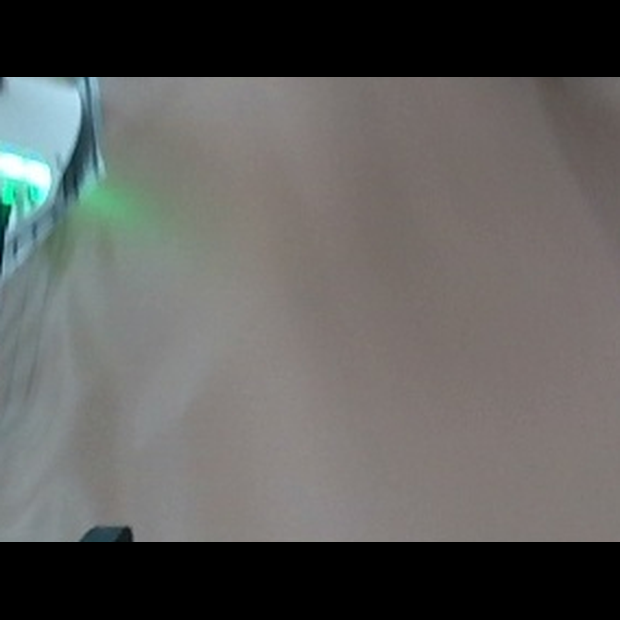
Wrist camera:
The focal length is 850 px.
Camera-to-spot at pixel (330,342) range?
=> about 587 mm
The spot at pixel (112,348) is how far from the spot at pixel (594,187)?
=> about 477 mm
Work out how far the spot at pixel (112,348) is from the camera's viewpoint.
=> about 788 mm
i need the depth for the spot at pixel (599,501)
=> about 416 mm
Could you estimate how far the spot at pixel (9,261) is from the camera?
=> about 998 mm
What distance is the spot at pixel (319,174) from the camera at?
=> about 645 mm
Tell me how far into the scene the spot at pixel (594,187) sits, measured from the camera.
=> about 463 mm
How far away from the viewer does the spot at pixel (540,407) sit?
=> about 454 mm
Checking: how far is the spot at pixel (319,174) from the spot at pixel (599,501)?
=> about 334 mm
